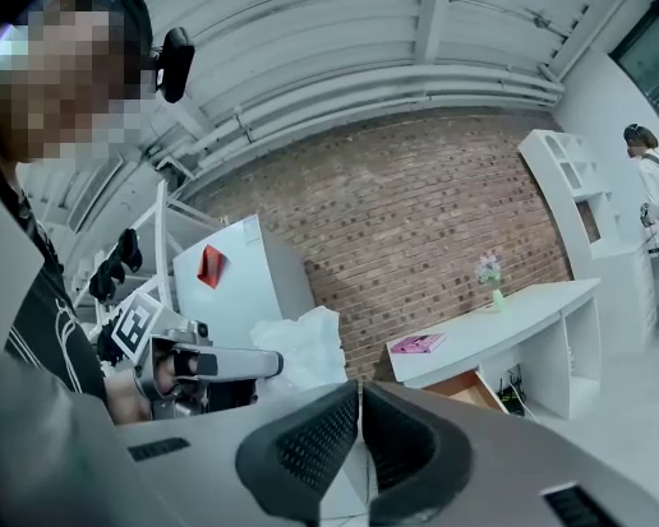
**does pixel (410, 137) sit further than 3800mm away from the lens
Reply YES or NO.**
NO.

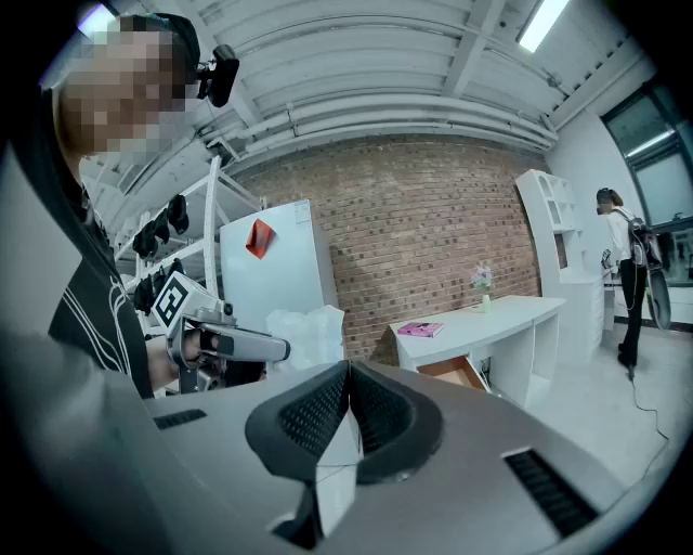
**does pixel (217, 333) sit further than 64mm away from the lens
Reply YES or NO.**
YES.

